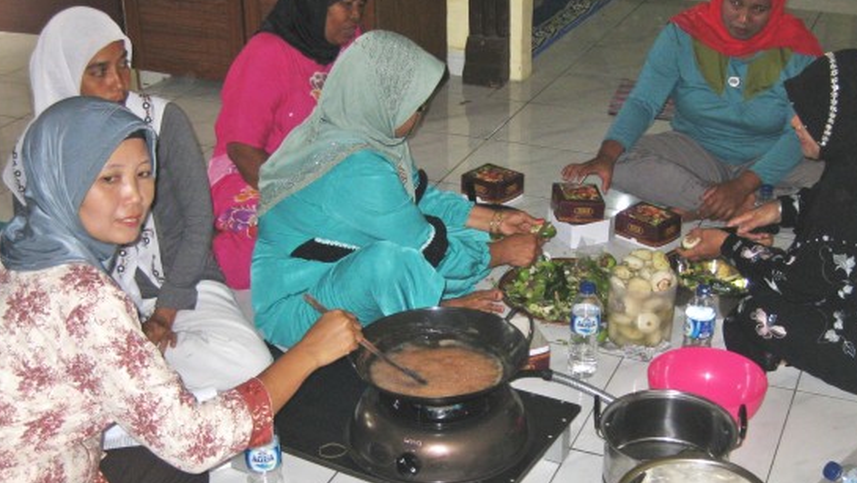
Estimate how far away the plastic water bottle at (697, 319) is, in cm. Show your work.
Edge pixels: (703, 283), (697, 346)
Physical span ≈ 17.3 cm
Apparent span = sqrt((703 - 697)^2 + (346 - 283)^2) = 63 px
Focal length ≈ 1110 px
Depth = focal length * physical span / apparent span = 1110 * 17.3 / 63 = 304.8 cm
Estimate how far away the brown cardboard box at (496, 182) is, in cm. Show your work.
Edge pixels: (460, 180), (524, 190)
Physical span ≈ 22.8 cm
Apparent span = sqrt((524 - 460)^2 + (190 - 180)^2) = 65 px
Depth = focal length * physical span / apparent span = 1110 * 22.8 / 65 = 389.4 cm
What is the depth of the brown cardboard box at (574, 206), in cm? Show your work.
Edge pixels: (550, 203), (605, 203)
Physical span ≈ 17.9 cm
Apparent span = 605 - 550 = 55 px
Depth = focal length * physical span / apparent span = 1110 * 17.9 / 55 = 361.3 cm
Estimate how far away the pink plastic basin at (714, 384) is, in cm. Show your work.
Edge pixels: (654, 356), (765, 398)
Physical span ≈ 30.2 cm
Apparent span = sqrt((765 - 654)^2 + (398 - 356)^2) = 119 px
Depth = focal length * physical span / apparent span = 1110 * 30.2 / 119 = 281.7 cm
